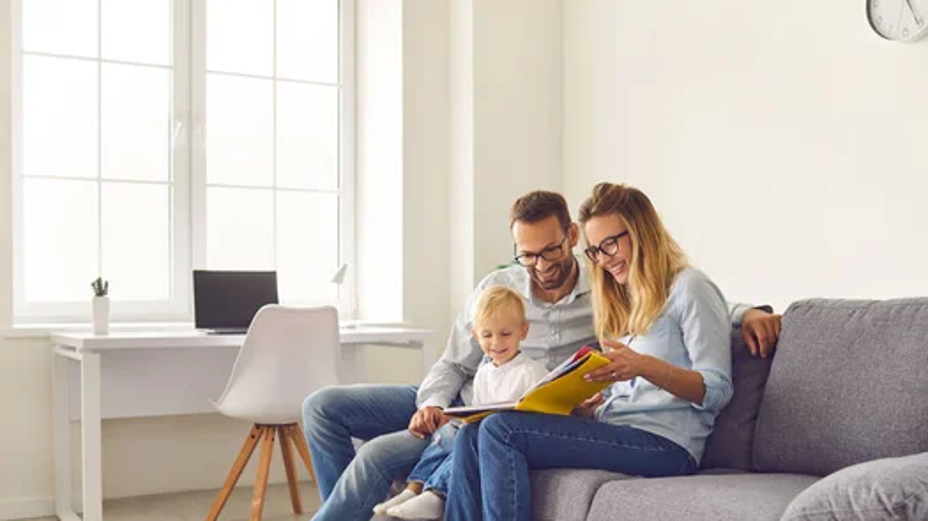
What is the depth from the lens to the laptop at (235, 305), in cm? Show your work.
Edge pixels: (193, 301), (278, 301)
True span across the view ≈ 30.1 cm
Span in the image = 278 - 193 = 85 px
Focal length ≈ 1100 px
Distance = focal length * true span / span in the image = 1100 * 30.1 / 85 = 389.5 cm
